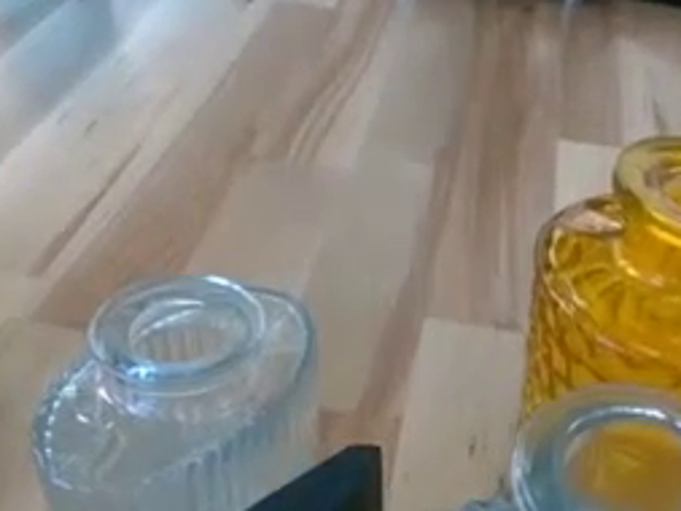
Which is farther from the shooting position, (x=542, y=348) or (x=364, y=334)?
(x=364, y=334)

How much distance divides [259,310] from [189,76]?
283 mm

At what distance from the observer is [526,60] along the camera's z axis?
1.584ft

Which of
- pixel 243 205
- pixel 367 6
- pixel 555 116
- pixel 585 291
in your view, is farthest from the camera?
pixel 367 6

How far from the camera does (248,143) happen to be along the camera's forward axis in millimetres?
400

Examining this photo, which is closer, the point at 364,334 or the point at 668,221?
the point at 668,221

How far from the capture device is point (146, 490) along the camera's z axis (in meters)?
0.175

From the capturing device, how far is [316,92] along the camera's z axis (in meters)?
0.440

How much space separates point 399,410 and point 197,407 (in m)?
0.108

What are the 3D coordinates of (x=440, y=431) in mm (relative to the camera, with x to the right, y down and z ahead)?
(31, 54, 265)

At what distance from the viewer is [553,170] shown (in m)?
0.390

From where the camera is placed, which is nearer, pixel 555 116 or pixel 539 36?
pixel 555 116

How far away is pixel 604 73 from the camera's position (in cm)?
47.2

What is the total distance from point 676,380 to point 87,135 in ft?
0.952

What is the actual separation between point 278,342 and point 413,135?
236 millimetres

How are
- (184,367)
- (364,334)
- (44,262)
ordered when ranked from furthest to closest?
(44,262) → (364,334) → (184,367)

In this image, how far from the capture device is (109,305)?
7.46 inches

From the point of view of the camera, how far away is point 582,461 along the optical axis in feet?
0.320

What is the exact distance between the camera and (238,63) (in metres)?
0.463

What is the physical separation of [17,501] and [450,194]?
204 mm

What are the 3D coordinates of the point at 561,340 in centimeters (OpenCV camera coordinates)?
(5.4, 2.0, 20.6)

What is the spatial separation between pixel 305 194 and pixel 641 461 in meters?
0.281

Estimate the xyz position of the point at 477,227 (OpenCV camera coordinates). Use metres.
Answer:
(0.056, -0.011, 0.353)
